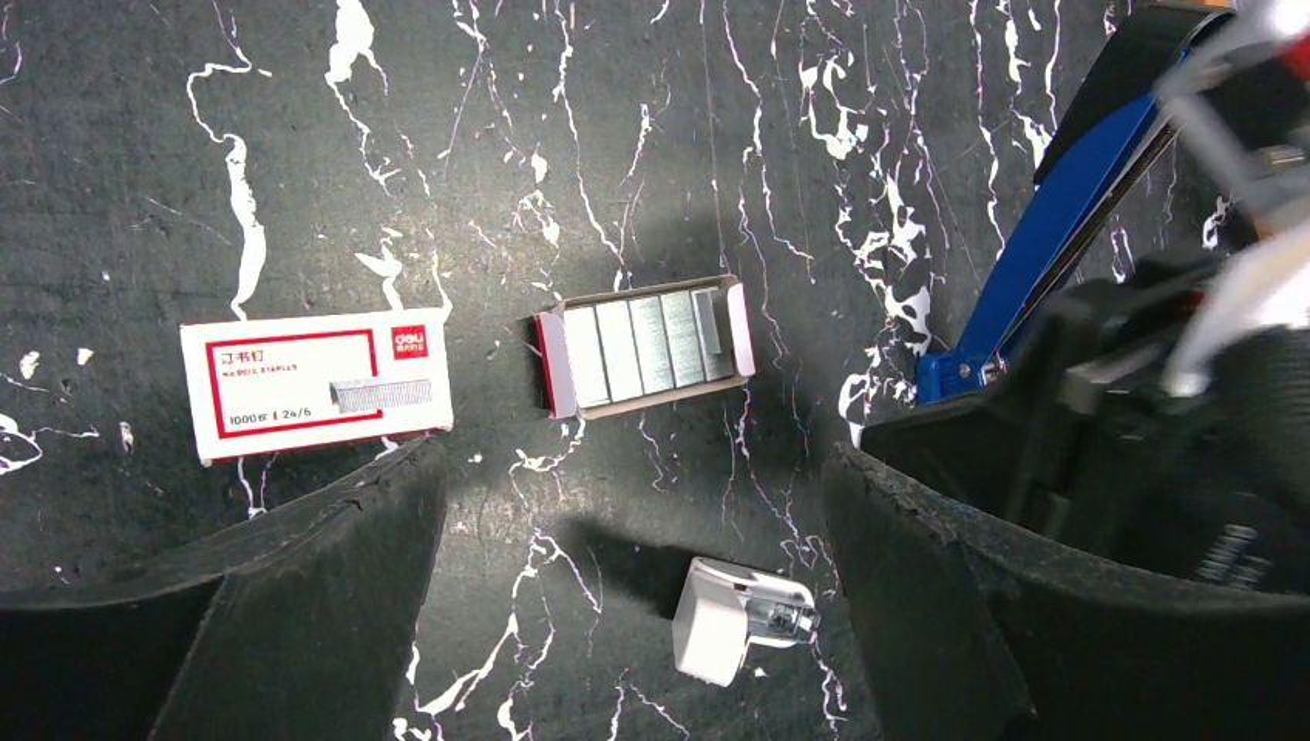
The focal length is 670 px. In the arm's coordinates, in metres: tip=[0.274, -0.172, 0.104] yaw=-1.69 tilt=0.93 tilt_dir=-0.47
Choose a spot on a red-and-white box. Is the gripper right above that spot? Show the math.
Red-and-white box: at (306, 382)
Where the gripper would land: (524, 422)
Error right in the picture: about -0.067 m
Error up in the picture: about 0.015 m
Picture right, in the arm's axes = (cos(yaw), sin(yaw)) = (cos(-1.69), sin(-1.69)) = (-0.119, -0.993)
Picture up, in the arm's axes = (-sin(yaw), cos(yaw)) = (0.993, -0.119)
Move = error right * picture right + error up * picture up = -0.067 * (-0.119, -0.993) + 0.015 * (0.993, -0.119) = (0.023, 0.065) m
Target = tip + move = (0.274, -0.172) + (0.023, 0.065) = (0.297, -0.107) m
Distance to move = sqrt(0.023^2 + 0.065^2) = 0.069 m
Lined up (within 0.02 m)? 0.069 >= 0.02, so no
